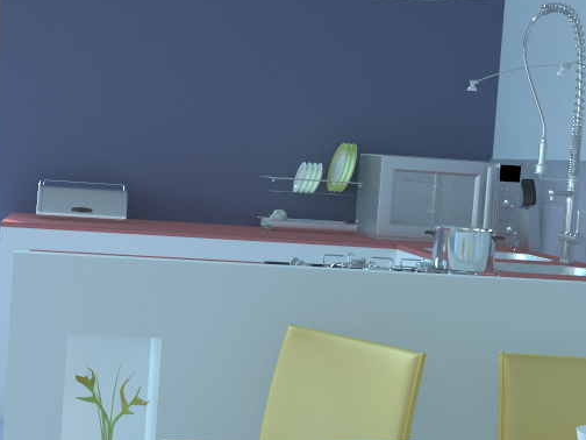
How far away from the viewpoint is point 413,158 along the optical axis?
433cm

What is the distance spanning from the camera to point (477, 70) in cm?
475

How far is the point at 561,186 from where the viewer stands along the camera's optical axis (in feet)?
13.4

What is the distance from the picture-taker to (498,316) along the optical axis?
250 centimetres

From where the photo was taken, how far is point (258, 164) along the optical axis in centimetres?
458

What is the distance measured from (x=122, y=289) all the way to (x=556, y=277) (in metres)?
1.46

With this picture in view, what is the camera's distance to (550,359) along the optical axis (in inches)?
81.7

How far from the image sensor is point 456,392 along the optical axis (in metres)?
2.49

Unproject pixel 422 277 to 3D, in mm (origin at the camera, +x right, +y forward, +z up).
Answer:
(302, 2455, -135)

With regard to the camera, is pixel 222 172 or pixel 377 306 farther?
pixel 222 172

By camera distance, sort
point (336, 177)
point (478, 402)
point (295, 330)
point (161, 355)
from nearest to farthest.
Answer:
point (295, 330), point (161, 355), point (478, 402), point (336, 177)

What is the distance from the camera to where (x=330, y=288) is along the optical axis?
2413 millimetres

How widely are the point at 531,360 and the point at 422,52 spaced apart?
2.83 meters

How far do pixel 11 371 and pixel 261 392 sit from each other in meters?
0.57

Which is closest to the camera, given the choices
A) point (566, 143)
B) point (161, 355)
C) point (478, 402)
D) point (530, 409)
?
point (530, 409)

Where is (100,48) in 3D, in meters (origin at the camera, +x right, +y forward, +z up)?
(-0.84, 4.42, 0.75)

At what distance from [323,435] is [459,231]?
78 cm

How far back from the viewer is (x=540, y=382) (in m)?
2.05

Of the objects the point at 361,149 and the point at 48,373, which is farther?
the point at 361,149

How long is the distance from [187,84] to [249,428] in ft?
7.85

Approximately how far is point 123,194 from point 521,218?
1613mm

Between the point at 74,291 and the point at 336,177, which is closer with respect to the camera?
the point at 74,291

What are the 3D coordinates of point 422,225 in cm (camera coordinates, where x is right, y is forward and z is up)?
(54, 436, -2)
